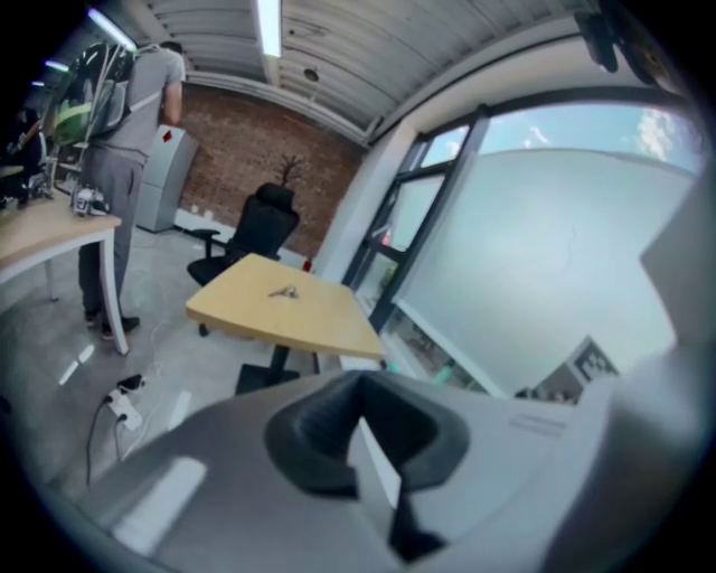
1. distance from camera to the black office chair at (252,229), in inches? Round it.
50 in
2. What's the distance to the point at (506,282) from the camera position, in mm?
677 mm
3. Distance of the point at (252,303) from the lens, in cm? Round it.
48 cm
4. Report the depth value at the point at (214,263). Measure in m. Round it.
1.07 m
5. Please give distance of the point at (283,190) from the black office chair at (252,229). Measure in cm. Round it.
43 cm
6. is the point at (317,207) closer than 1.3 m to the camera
No
